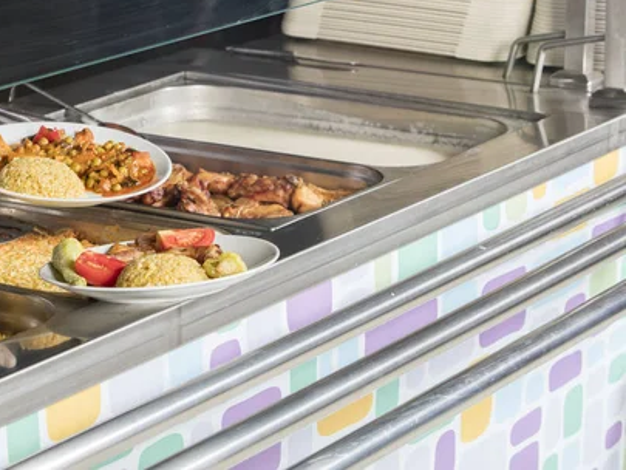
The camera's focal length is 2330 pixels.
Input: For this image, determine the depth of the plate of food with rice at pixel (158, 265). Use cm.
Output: approximately 221.4 cm
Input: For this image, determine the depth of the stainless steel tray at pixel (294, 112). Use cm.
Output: approximately 298.9 cm
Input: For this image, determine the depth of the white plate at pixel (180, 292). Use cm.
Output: approximately 218.7 cm
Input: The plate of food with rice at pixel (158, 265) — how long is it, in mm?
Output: approximately 228 mm
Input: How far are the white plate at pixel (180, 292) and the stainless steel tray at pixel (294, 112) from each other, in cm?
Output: approximately 83.7 cm
